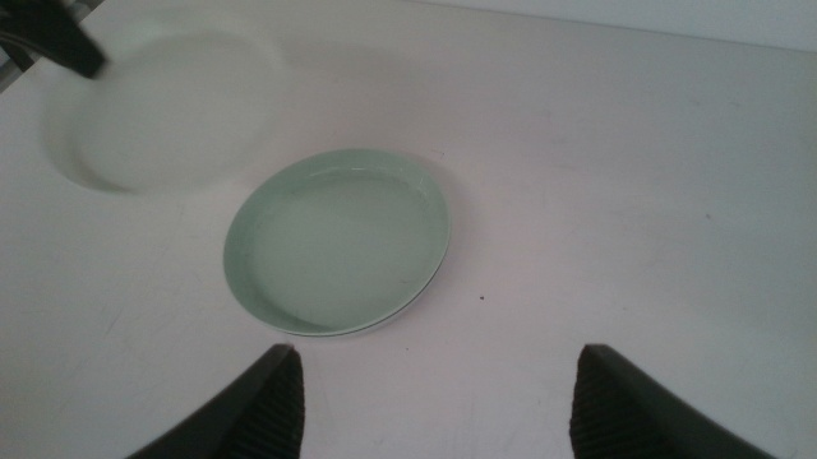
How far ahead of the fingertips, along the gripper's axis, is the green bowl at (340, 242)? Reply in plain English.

Ignoring sideways offset, the green bowl at (340, 242) is ahead of the fingertips along the gripper's pointing direction by 35.0 centimetres.

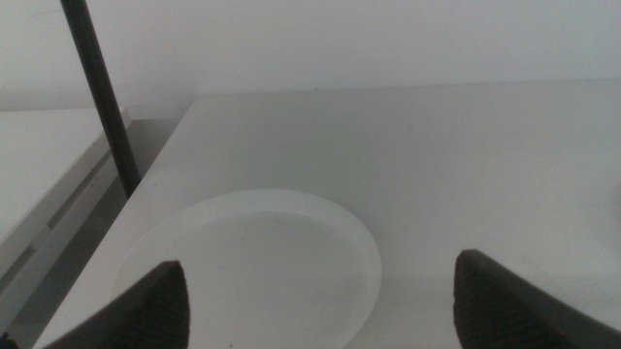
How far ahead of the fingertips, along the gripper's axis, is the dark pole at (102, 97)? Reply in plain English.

Ignoring sideways offset, the dark pole at (102, 97) is ahead of the fingertips along the gripper's pointing direction by 30.2 centimetres.

